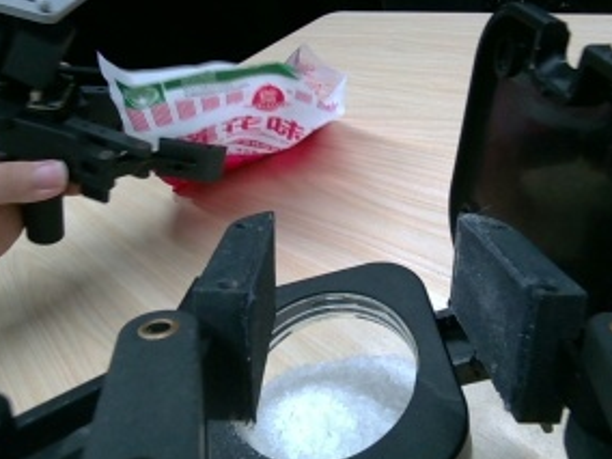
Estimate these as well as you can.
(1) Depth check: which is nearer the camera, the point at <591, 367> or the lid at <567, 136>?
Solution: The point at <591, 367>
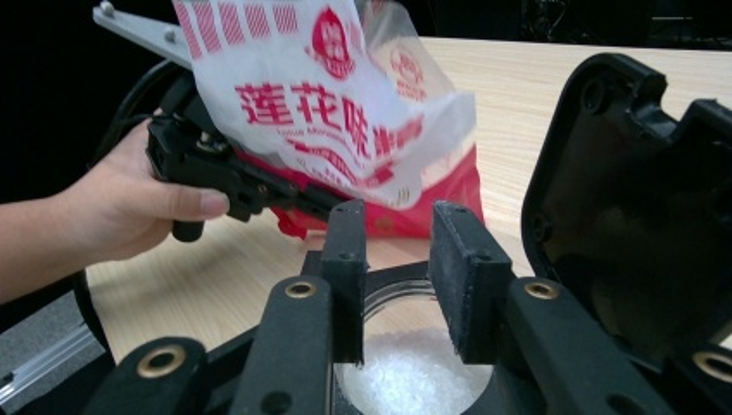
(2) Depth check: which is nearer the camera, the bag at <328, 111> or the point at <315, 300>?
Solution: The point at <315, 300>
